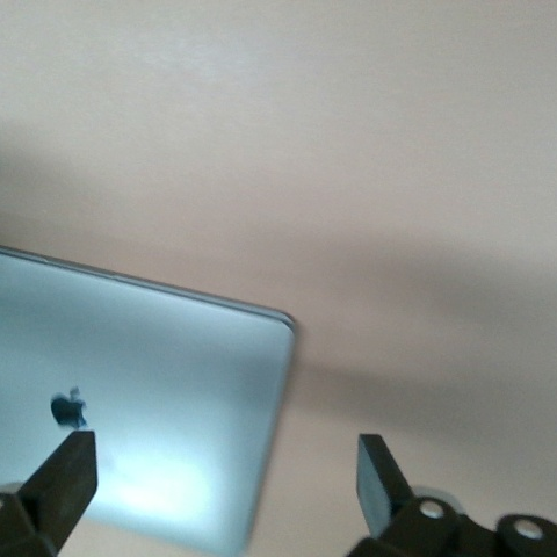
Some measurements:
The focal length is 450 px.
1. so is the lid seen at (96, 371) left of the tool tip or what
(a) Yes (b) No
(a)
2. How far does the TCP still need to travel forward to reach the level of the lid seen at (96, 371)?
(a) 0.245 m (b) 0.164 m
(b)
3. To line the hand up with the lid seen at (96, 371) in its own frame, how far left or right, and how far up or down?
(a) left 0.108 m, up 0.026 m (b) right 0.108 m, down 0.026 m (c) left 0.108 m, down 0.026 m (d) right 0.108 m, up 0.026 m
(c)
